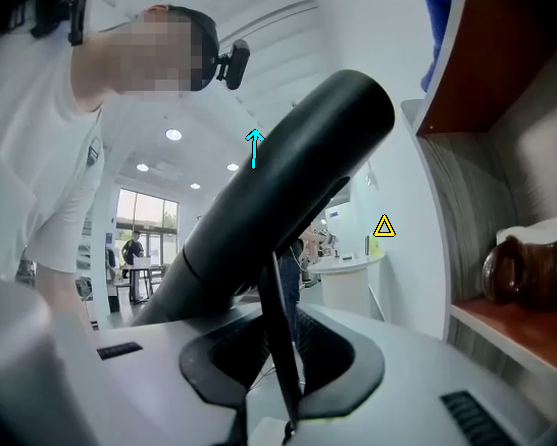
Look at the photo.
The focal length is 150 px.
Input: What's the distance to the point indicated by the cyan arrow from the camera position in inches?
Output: 84.2
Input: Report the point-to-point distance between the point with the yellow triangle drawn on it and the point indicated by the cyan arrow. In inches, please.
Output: 84.0
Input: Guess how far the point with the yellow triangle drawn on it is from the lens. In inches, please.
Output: 39.1
